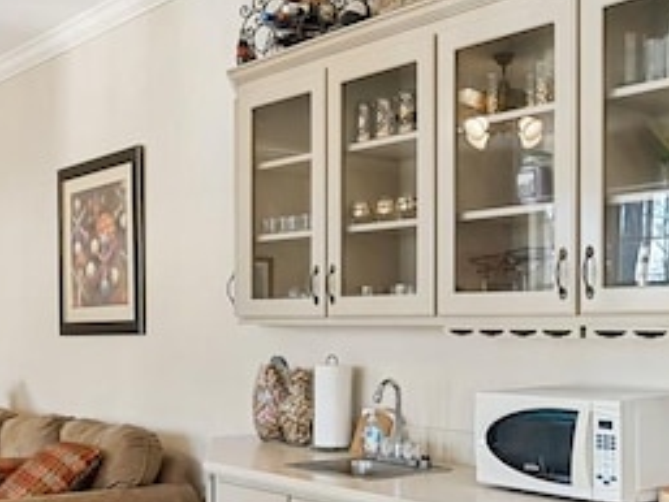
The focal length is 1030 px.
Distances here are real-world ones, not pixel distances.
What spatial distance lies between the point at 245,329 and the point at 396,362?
85 cm

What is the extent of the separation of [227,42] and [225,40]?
1.0 inches

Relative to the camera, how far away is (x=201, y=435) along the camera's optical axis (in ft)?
14.1

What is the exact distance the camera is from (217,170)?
4267mm

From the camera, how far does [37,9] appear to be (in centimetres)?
506

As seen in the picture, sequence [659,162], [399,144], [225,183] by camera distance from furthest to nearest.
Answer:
[225,183]
[399,144]
[659,162]

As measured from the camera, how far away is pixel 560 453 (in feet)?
8.21

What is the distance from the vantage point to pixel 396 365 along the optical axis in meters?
3.45

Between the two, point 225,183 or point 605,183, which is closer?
point 605,183

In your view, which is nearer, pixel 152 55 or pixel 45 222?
pixel 152 55

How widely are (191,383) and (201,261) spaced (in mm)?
530

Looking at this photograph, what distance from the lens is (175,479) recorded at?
433 centimetres

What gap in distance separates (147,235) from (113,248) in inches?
12.7

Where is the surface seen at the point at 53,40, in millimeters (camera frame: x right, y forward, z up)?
(-1504, 5501, 1121)

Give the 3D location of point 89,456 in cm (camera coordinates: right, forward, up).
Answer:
(-99, 406, -83)

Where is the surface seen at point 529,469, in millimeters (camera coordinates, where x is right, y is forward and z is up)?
(483, 2586, -546)

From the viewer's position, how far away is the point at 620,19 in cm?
256

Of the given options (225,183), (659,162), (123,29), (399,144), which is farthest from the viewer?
(123,29)

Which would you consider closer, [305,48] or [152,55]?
[305,48]

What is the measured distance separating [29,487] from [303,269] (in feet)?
4.85

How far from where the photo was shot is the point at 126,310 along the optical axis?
4797 mm

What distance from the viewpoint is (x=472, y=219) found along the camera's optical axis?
2.87 meters

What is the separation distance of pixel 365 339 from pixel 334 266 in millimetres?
404
